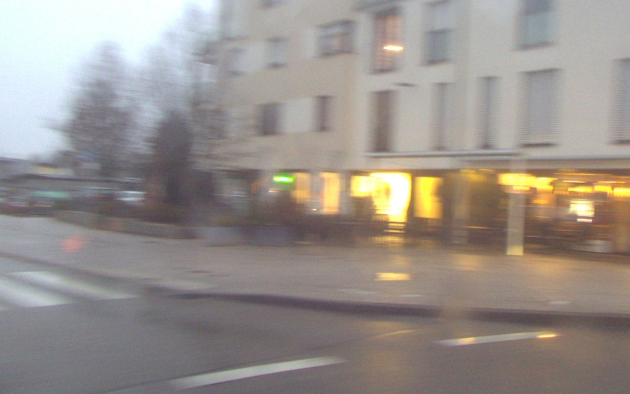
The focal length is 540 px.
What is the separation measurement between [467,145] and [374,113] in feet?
15.4

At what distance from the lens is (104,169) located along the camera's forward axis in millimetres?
26041

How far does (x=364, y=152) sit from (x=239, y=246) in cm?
943

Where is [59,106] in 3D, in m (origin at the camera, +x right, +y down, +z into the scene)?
(-11.81, -4.05, 24.90)

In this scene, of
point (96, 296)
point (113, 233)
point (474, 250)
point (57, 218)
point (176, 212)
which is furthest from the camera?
point (57, 218)

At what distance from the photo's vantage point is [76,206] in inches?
1056

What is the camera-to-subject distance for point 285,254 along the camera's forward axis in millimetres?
13942

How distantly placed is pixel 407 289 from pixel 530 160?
37.1 ft

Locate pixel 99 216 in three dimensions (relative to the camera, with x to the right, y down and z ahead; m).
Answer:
(-9.18, 0.79, 22.90)

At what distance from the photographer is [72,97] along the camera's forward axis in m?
24.4

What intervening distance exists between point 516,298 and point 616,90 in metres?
11.2

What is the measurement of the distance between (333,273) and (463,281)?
2.46 m

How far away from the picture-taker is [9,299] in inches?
303

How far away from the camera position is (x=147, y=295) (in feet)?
27.9

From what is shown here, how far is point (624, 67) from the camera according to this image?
54.0 ft

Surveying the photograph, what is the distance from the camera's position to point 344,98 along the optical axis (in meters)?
23.5

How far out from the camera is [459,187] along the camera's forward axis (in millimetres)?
20879

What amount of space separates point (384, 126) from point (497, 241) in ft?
25.4

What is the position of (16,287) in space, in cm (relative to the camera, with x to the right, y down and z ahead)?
(-491, 143, 882)

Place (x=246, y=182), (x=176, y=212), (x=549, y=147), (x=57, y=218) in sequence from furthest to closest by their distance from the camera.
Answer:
(x=246, y=182) → (x=57, y=218) → (x=176, y=212) → (x=549, y=147)

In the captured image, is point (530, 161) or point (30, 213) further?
point (30, 213)
